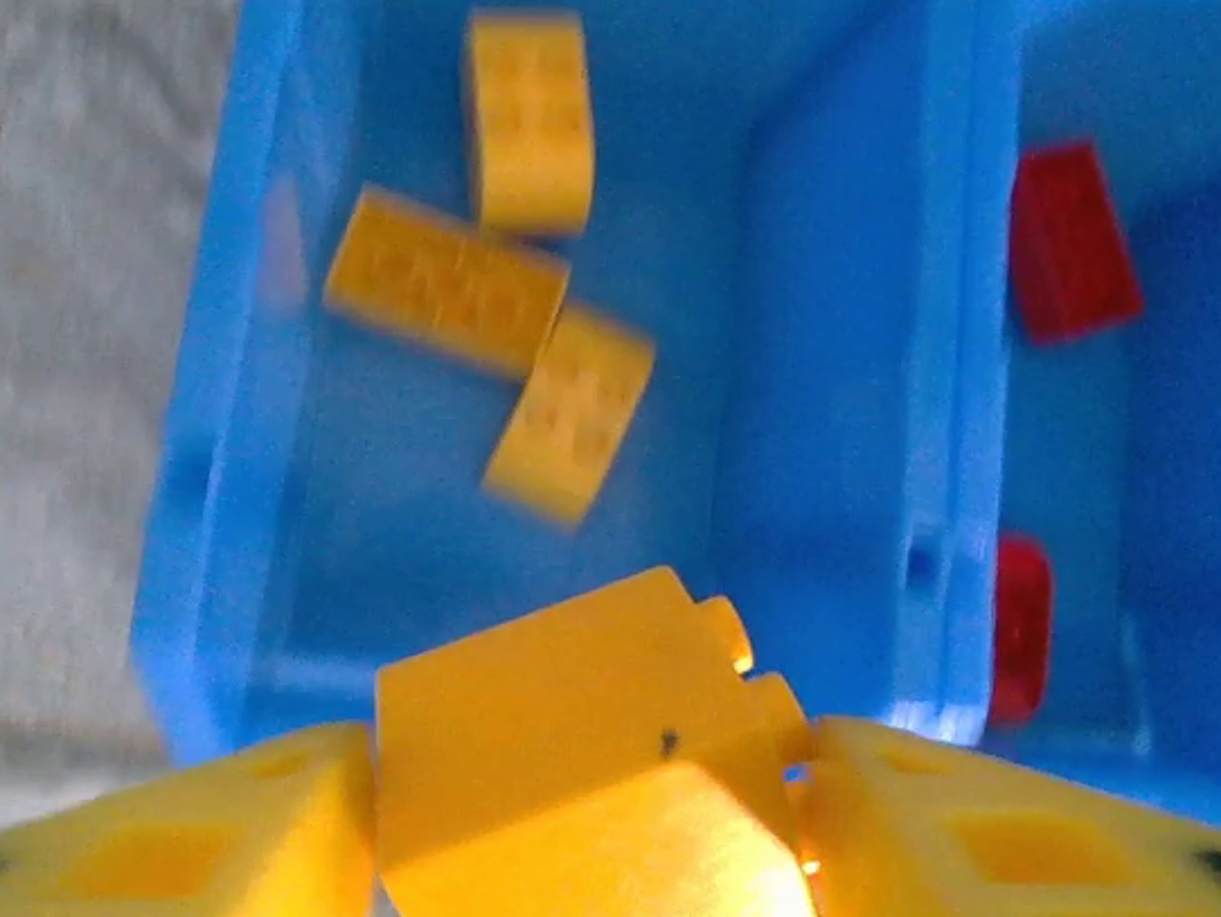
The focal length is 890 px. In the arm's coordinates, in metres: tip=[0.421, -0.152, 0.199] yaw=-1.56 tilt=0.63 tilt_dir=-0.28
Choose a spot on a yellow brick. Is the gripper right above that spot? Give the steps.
Yellow brick: at (566, 758)
Going straight down, the gripper lands at: (586, 773)
Gap right in the image ≈ -0.004 m
Gap up in the image ≈ 0.003 m
Image right, in the arm's axes = (cos(yaw), sin(yaw)) = (cos(-1.56), sin(-1.56)) = (0.011, -1.000)
Image up, in the arm's axes = (-sin(yaw), cos(yaw)) = (1.000, 0.011)
Move = gap right × image right + gap up × image up = -0.004 × (0.011, -1.000) + 0.003 × (1.000, 0.011) = (0.003, 0.004) m
New position = tip + move = (0.421, -0.152) + (0.003, 0.004) = (0.424, -0.148) m
Length of the move = √(0.003² + 0.004²) = 0.005 m
Lined up (within 0.02 m)? 0.005 < 0.02, so yes
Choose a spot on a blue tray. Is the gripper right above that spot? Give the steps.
Blue tray: at (217, 465)
Going straight down, the gripper lands at: (586, 773)
Gap right in the image ≈ -0.052 m
Gap up in the image ≈ 0.040 m
Image right, in the arm's axes = (cos(yaw), sin(yaw)) = (cos(-1.56), sin(-1.56)) = (0.011, -1.000)
Image up, in the arm's axes = (-sin(yaw), cos(yaw)) = (1.000, 0.011)
Move = gap right × image right + gap up × image up = -0.052 × (0.011, -1.000) + 0.040 × (1.000, 0.011) = (0.039, 0.052) m
New position = tip + move = (0.421, -0.152) + (0.039, 0.052) = (0.460, -0.100) m
Length of the move = √(0.039² + 0.052²) = 0.065 m
Lined up (within 0.02 m)? 0.065 ≥ 0.02, so no
